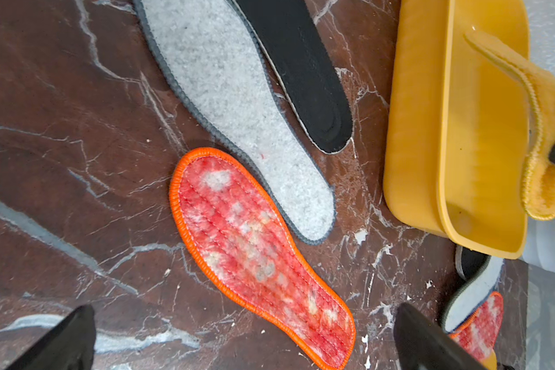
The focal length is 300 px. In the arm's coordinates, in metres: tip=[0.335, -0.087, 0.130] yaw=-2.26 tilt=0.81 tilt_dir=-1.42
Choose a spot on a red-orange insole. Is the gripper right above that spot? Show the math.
Red-orange insole: at (260, 255)
Spot straight below the gripper: (141, 252)
Offset right in the image ≈ 0.090 m
Offset up in the image ≈ -0.012 m
Image right, in the arm's axes = (cos(yaw), sin(yaw)) = (cos(-2.26), sin(-2.26)) = (-0.636, -0.772)
Image up, in the arm's axes = (-sin(yaw), cos(yaw)) = (0.772, -0.636)
Move = offset right × image right + offset up × image up = 0.090 × (-0.636, -0.772) + (-0.012) × (0.772, -0.636) = (-0.067, -0.062) m
Target = tip + move = (0.335, -0.087) + (-0.067, -0.062) = (0.268, -0.149) m
Distance to move = √((-0.067)² + (-0.062)²) = 0.091 m
Lined up (within 0.02 m)? 0.091 ≥ 0.02, so no
